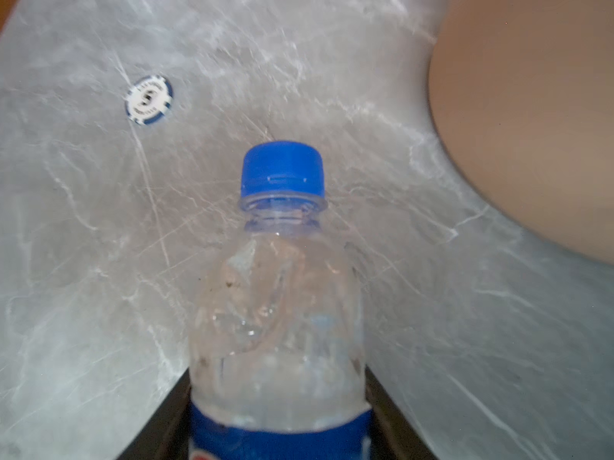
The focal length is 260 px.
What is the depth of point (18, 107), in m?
0.236
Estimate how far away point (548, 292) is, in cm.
12.4
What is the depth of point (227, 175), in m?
0.175
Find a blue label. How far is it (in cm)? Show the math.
Position in the image: (349, 446)
Endpoints: (191, 432), (367, 437)
Size in pixels = √((367 − 191)² + (437 − 432)²) = 176 px
Physical size ≈ 4.6 cm
Depth = focal length × physical size / size in pixels = 260 × 4.6 / 176 = 6.8 cm
